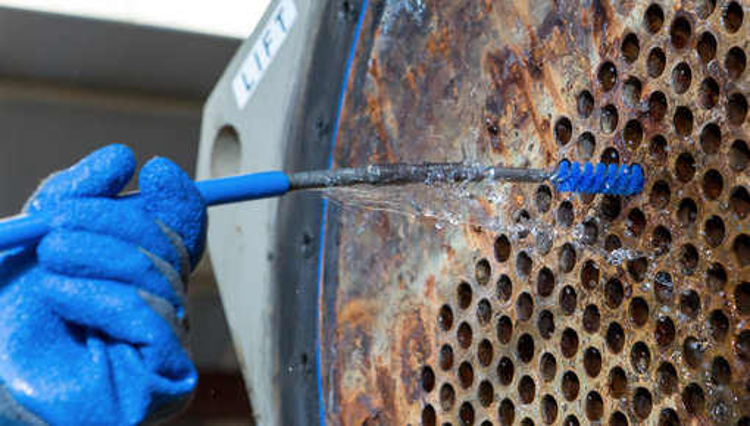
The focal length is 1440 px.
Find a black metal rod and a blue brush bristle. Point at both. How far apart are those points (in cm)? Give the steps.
Black metal rod: at (412, 175), depth ≈ 94.2 cm
Blue brush bristle: at (599, 178), depth ≈ 88.3 cm
Offset across the image ≈ 11.3 cm
Depth offset = 94.2 − 88.3 = 5.9 cm
Distance = √(offset across the image² + depth offset²) = √(11.3² + 5.9²) = 12.7 cm
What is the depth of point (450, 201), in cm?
100.9
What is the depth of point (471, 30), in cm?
102.9
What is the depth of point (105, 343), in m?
0.80
